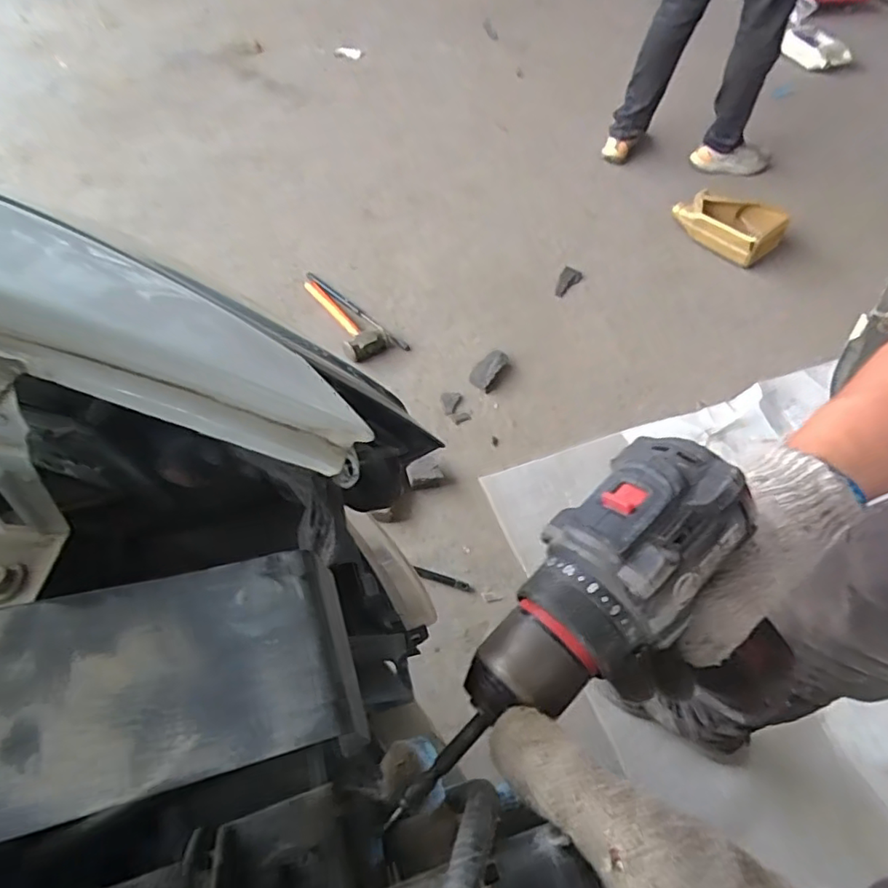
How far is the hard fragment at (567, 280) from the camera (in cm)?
168.6
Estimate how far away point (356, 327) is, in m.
1.491
